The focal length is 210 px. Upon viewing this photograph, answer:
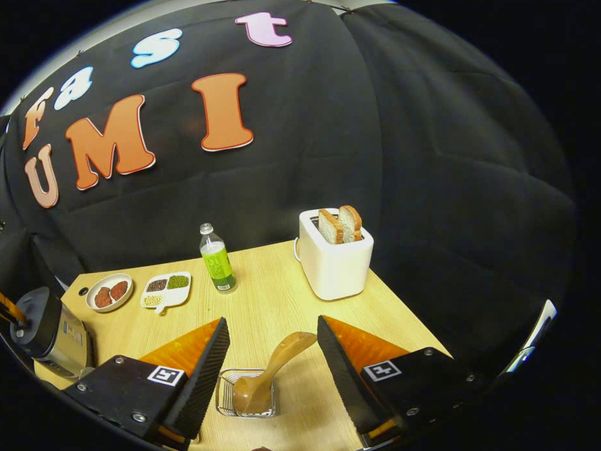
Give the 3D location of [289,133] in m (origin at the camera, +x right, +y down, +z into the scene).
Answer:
(-0.023, -0.319, 0.580)

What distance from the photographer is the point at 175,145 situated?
48.4 centimetres

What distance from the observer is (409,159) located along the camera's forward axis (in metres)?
0.59

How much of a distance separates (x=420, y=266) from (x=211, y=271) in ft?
2.22

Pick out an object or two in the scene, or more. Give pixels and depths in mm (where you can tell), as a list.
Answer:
- cooker (49, 330)
- wooden spoon (276, 366)
- wire chopstick holder (245, 393)
- green bottle (216, 260): 427 mm
- white toaster (334, 263): 387 mm

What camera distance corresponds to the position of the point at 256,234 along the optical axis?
0.69m

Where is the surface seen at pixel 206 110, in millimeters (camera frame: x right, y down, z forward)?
(-257, -385, 468)

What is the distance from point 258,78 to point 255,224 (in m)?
0.55

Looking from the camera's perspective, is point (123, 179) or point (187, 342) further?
point (123, 179)

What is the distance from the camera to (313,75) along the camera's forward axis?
51.2 cm

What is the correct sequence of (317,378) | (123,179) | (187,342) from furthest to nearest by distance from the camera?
(123,179), (317,378), (187,342)

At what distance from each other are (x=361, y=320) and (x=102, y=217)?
86.4 centimetres

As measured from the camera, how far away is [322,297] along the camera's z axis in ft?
1.41

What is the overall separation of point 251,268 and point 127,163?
54.7 cm

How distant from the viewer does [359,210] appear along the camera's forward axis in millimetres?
775

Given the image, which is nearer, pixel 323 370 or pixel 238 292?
pixel 323 370

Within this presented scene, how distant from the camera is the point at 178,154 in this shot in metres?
0.50

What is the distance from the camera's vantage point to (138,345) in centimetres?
27.8
